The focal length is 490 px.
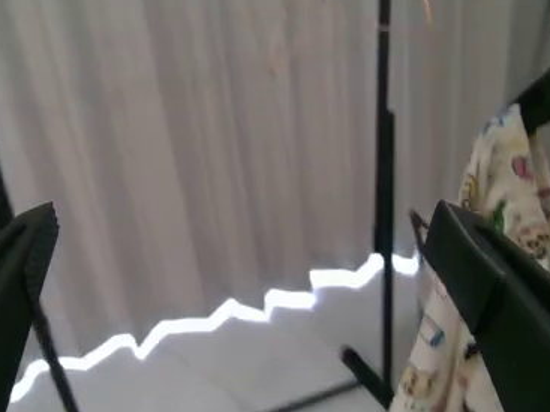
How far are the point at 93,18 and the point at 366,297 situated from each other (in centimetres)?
120.8

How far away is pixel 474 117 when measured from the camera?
1.932 meters

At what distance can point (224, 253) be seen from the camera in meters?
1.703

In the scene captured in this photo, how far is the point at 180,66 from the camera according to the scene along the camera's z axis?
4.568ft

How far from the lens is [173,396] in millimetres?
1314

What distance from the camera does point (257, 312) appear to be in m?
1.644

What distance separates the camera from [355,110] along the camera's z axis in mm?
1709

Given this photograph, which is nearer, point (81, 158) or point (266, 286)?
point (81, 158)

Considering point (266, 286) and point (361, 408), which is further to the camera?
point (266, 286)

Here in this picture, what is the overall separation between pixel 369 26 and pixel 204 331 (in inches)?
43.54

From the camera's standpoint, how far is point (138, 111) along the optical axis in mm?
1384

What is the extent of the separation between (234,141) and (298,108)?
0.789ft

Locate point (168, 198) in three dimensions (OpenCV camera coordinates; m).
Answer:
(-0.346, -0.023, 1.535)

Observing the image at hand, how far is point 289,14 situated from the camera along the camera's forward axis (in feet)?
4.865

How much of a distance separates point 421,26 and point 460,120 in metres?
0.411

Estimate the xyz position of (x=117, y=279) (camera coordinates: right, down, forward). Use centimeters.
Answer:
(-52.9, 24.7, 155.6)

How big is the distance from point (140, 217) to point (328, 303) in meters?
0.696

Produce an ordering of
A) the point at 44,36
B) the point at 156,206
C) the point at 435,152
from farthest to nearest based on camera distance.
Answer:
the point at 435,152
the point at 156,206
the point at 44,36

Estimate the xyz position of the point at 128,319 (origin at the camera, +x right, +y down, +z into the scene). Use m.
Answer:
(-0.514, 0.399, 1.618)

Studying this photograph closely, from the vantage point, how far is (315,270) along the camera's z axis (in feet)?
6.111

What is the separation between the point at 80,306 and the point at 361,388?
92.0 centimetres

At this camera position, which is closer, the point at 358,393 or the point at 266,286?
the point at 358,393

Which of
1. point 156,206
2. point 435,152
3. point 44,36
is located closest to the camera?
point 44,36
